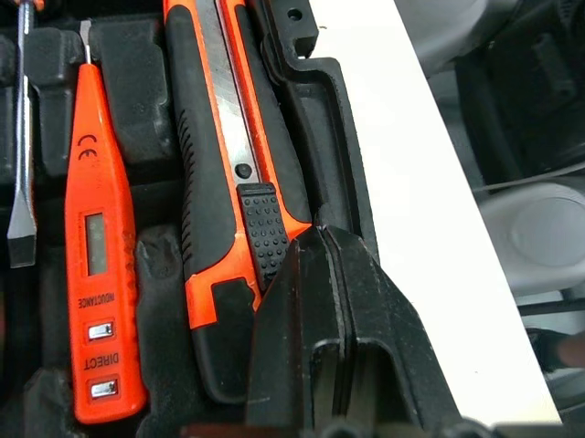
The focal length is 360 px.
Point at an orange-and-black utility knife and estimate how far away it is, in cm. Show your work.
Location: (247, 205)
Endpoints: (185, 202), (305, 193)
Size in pixels = √((305 − 185)² + (202 − 193)²) = 120 px
Physical size ≈ 3.4 cm
Depth = focal length × physical size / size in pixels = 360 × 3.4 / 120 = 10.2 cm
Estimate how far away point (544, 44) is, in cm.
30.6
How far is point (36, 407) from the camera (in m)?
0.083
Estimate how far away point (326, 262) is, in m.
0.078
